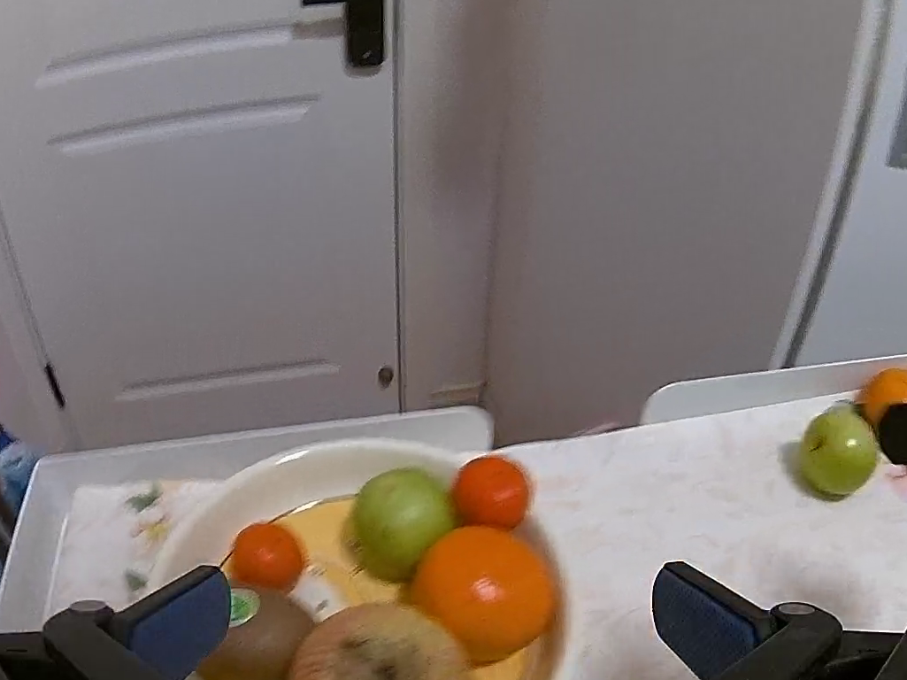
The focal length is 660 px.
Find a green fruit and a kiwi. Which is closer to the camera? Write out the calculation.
Green fruit: at (403, 508), depth ≈ 30.1 cm
Kiwi: at (271, 624), depth ≈ 26.1 cm
Compare the depths: 26.1 < 30.1
Closer: kiwi
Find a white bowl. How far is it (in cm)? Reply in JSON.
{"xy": [319, 472], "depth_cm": 35.3}
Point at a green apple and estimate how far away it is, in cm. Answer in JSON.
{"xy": [836, 448], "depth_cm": 35.6}
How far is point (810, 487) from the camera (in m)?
0.383
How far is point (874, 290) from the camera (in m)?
0.498
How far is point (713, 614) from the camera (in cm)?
10.7
